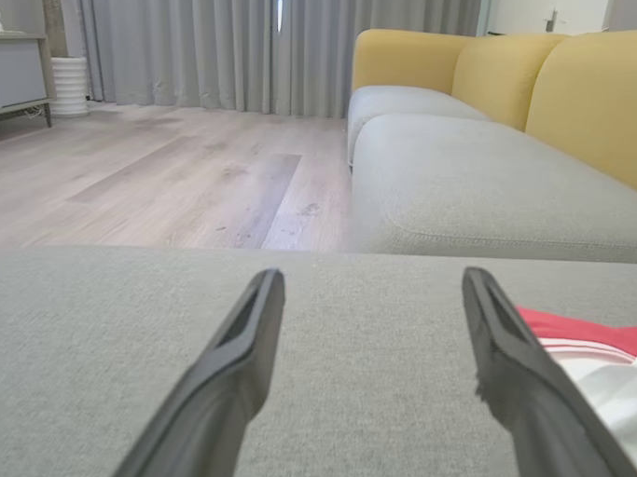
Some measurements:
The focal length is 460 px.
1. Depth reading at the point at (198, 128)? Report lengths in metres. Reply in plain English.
That's 2.97 metres.
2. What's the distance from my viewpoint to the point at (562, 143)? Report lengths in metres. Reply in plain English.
I'd estimate 1.27 metres.
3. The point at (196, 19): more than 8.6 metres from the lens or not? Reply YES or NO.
NO.
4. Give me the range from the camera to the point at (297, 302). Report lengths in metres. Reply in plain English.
About 0.35 metres from the camera.
